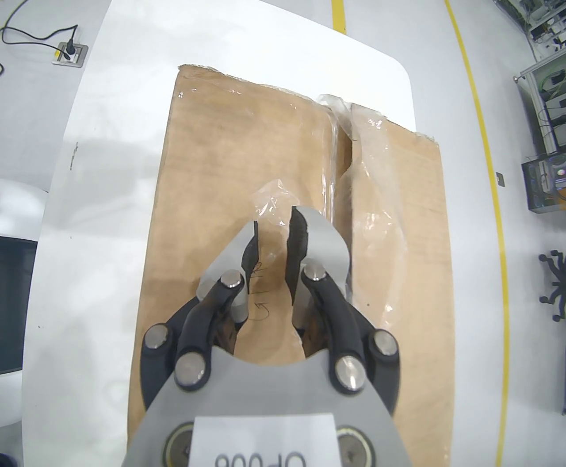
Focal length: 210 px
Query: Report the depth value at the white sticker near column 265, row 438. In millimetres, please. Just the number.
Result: 44
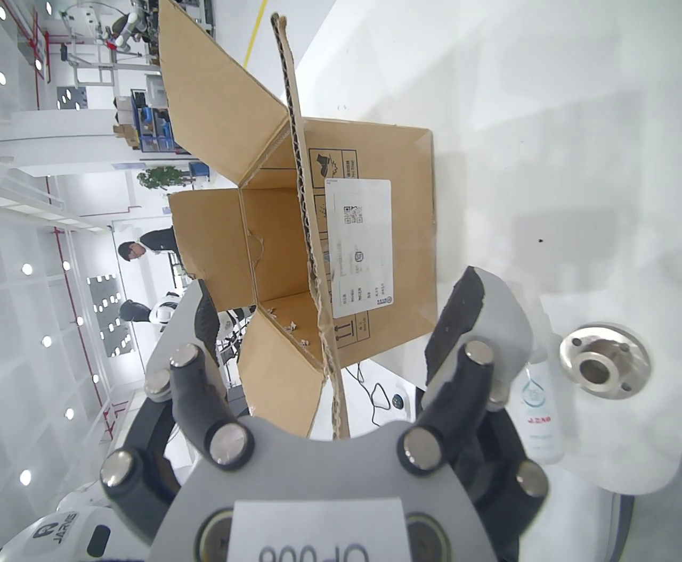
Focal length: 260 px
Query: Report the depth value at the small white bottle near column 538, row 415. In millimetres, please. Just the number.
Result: 195
